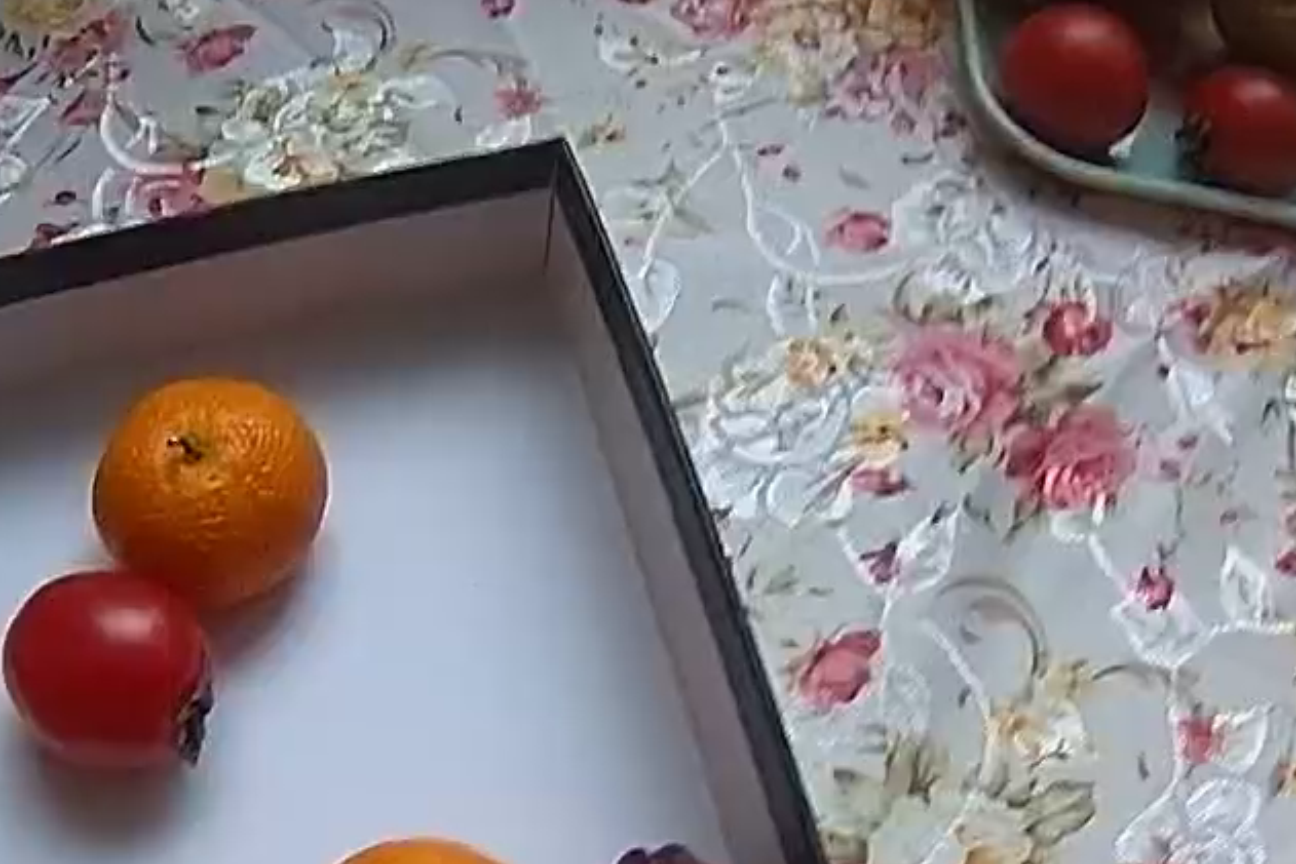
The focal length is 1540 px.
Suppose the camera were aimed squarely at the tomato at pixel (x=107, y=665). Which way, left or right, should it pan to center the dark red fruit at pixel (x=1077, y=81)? Right
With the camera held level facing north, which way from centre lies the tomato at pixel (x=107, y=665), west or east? West
